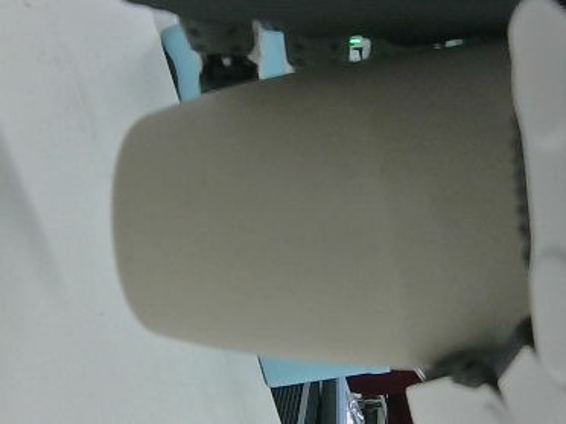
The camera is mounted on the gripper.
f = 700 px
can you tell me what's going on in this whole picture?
a big, blurry beige cup-like object lies sideways across most of the view, with pale gripper parts along the right edge. behind it there's a plain whitish surface on the left, and bits of light blue, black and dark red poke out around it.

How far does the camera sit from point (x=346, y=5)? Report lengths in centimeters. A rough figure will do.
Approx. 10 centimetres

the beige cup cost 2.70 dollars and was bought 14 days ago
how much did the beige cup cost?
2.70 dollars

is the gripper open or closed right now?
can't tell, it's only partly visible

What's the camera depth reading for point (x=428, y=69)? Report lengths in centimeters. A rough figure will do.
Approx. 11 centimetres

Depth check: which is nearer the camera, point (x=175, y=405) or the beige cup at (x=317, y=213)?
The beige cup at (x=317, y=213)

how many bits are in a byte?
eight bits

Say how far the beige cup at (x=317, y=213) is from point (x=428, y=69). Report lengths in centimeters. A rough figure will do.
Approx. 3 centimetres

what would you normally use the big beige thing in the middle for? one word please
drinking

